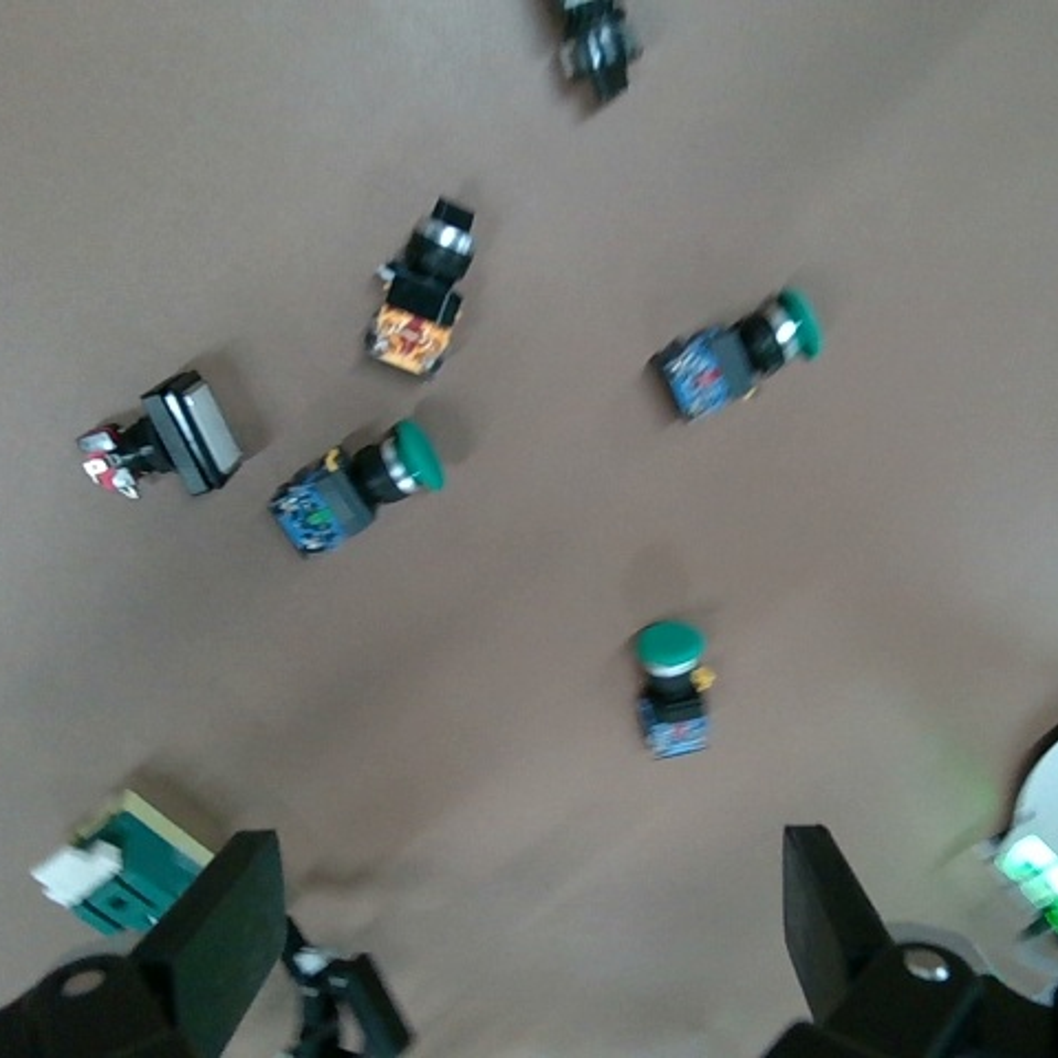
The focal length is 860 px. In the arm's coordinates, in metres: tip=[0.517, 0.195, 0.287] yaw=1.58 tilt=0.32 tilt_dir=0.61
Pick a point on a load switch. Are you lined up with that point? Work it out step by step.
Load switch: at (122, 867)
Spot straight below the gripper: (452, 438)
Gap right in the picture ≈ -0.186 m
Gap up in the picture ≈ -0.204 m
Picture right, in the arm's axes = (cos(yaw), sin(yaw)) = (cos(1.58), sin(1.58)) = (-0.009, 1.000)
Picture up, in the arm's axes = (-sin(yaw), cos(yaw)) = (-1.000, -0.009)
Move = gap right * picture right + gap up * picture up = -0.186 * (-0.009, 1.000) + (-0.204) * (-1.000, -0.009) = (0.206, -0.184) m
Goal = tip + move = (0.517, 0.195) + (0.206, -0.184) = (0.723, 0.011) m
Distance to move = sqrt(0.206^2 + (-0.184)^2) = 0.276 m
Lined up (within 0.02 m)? 0.276 >= 0.02, so no
